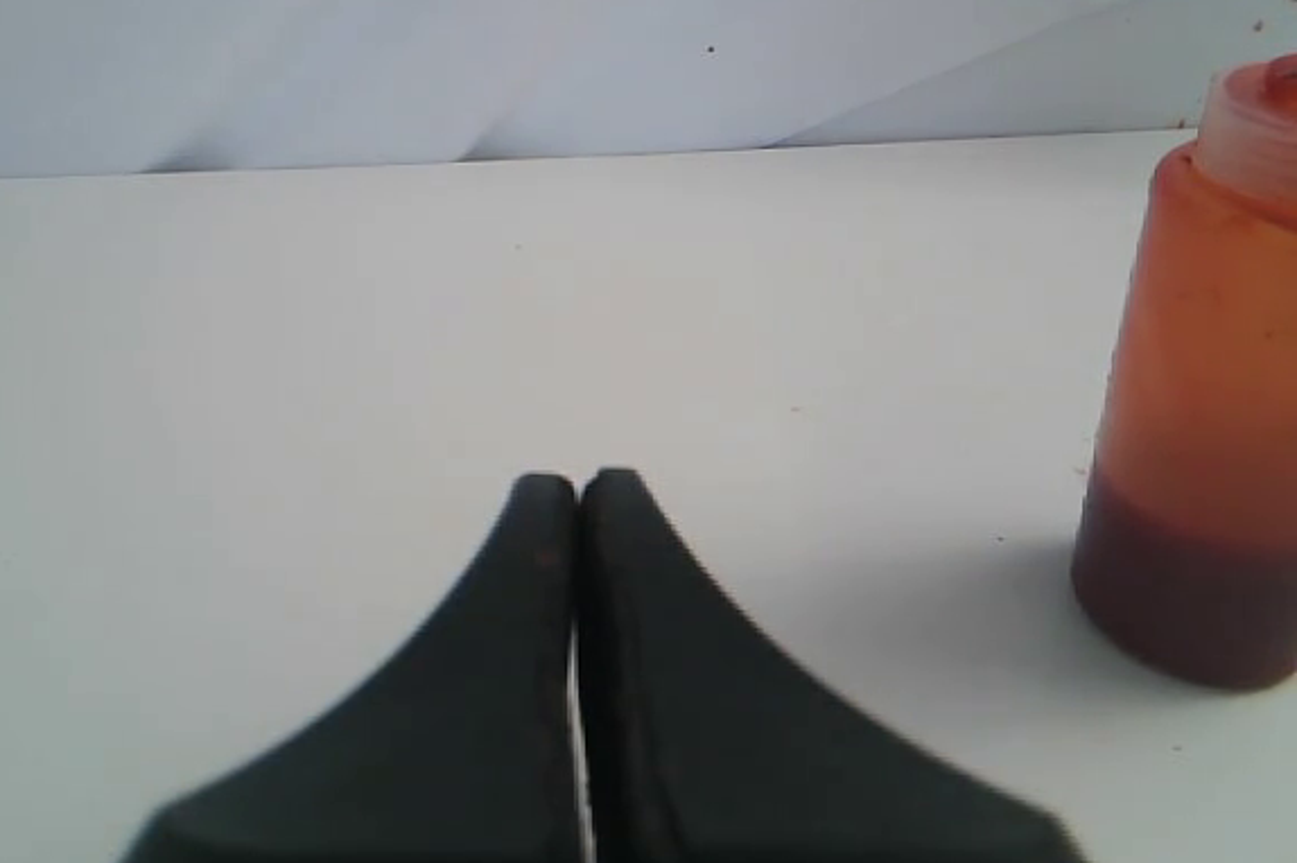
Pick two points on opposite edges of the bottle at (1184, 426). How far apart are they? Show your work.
Actual span ≈ 15.3 cm
Opposite edges: (1184, 143), (1184, 678)
Apparent span = 678 − 143 = 535 px
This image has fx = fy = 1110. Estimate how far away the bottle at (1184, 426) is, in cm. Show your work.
Distance = focal length × actual span ÷ apparent span = 1110 × 15.3 ÷ 535 = 31.7 cm
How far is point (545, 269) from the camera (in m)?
0.573
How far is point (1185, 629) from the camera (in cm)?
31.8
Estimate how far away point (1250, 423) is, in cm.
28.4
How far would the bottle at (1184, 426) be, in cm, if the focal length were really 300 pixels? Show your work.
Distance = focal length × actual span ÷ apparent span = 300 × 15.3 ÷ 535 = 8.6 cm
